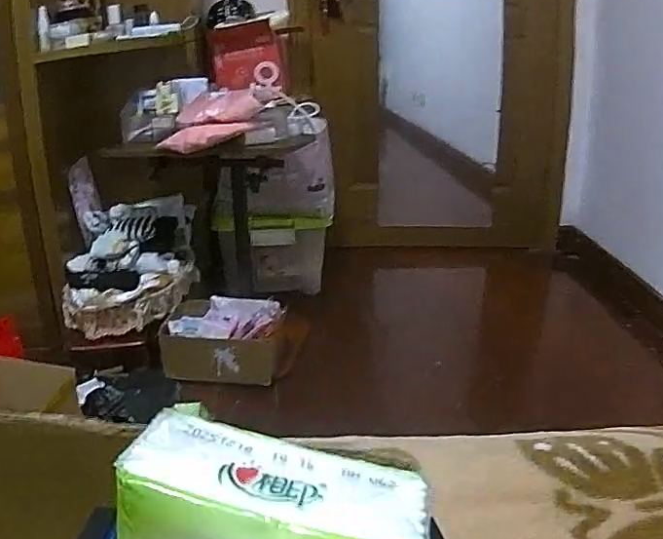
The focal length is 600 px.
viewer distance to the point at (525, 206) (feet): 6.5
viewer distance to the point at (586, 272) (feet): 6.2
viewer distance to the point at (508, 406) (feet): 4.0
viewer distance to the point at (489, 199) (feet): 6.6
